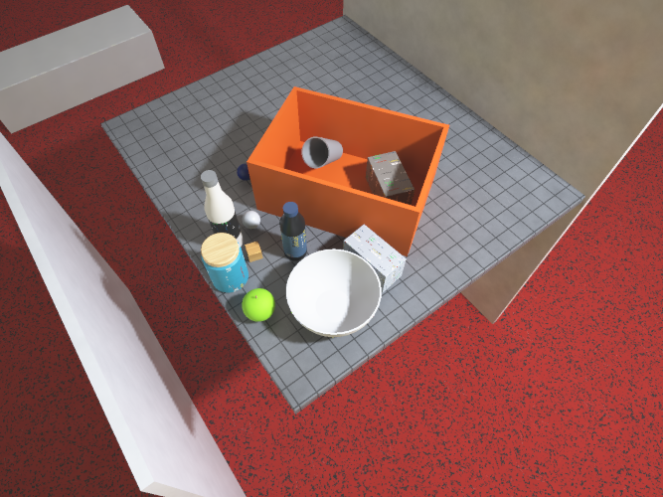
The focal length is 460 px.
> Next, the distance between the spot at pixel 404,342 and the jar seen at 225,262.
I get 41.5 inches.
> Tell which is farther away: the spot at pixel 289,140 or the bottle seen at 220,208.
It's the spot at pixel 289,140.
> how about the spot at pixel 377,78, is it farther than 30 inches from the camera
yes
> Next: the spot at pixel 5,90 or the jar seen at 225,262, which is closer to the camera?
The jar seen at 225,262 sits closer.
